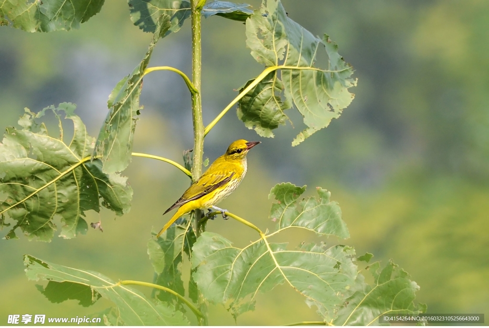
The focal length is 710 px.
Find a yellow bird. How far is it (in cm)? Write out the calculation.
Pixel: (215, 182)
Opposite edges: (157, 237), (259, 141)
Span in the image = sqrt((259 - 157)**2 + (237 - 141)**2) = 140 px
Physical span ~ 24.2 cm
Distance = focal length * physical span / span in the image = 710 * 24.2 / 140 = 122.7 cm
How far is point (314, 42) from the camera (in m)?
1.07
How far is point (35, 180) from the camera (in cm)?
104.6
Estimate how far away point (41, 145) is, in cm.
105.2
